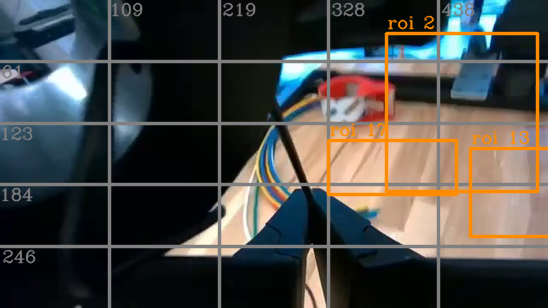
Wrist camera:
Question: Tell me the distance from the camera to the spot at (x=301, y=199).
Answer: approx. 3.6 inches

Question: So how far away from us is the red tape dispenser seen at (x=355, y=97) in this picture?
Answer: approx. 18.7 inches

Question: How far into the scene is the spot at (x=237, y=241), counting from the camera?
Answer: approx. 14.6 inches

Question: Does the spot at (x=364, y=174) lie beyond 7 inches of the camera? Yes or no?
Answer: yes

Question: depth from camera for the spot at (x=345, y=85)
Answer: approx. 20.4 inches

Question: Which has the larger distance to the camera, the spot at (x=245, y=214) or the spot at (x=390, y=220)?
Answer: the spot at (x=245, y=214)

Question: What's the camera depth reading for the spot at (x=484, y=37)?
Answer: approx. 21.1 inches

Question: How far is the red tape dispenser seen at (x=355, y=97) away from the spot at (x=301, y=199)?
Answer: approx. 16.6 inches

